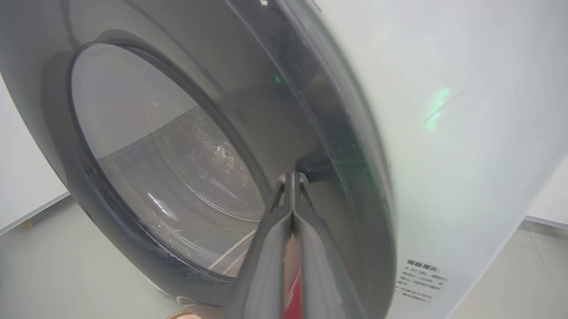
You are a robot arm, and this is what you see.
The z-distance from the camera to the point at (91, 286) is 55.7 centimeters.
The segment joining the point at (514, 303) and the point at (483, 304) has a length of 9.4 centimeters.
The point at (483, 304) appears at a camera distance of 55.7 centimeters.
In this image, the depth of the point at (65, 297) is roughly 52.7 centimeters.
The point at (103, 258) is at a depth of 63.1 centimeters.
